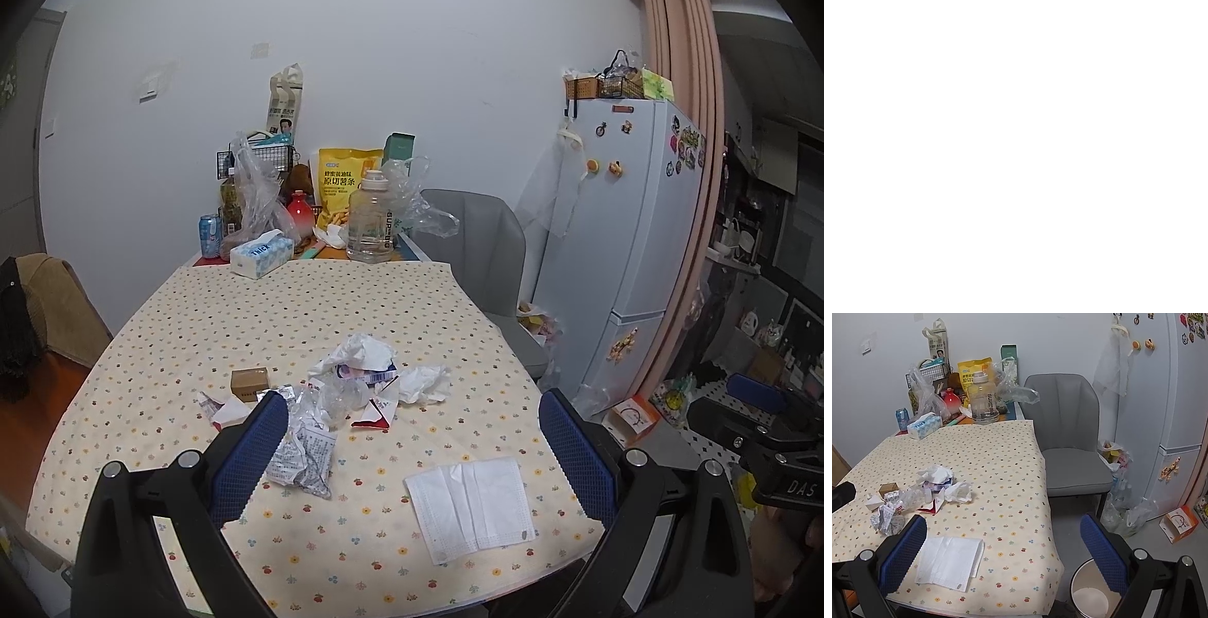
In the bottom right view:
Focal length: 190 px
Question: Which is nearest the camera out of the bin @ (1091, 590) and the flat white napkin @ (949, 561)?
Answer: flat white napkin

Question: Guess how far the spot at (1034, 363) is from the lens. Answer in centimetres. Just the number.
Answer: 110.6

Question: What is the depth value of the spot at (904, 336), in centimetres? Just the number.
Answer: 91.8

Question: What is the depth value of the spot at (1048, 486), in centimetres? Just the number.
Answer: 91.6

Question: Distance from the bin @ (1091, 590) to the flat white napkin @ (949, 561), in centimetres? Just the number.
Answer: 70.8

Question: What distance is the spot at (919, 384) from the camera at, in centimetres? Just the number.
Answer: 82.9

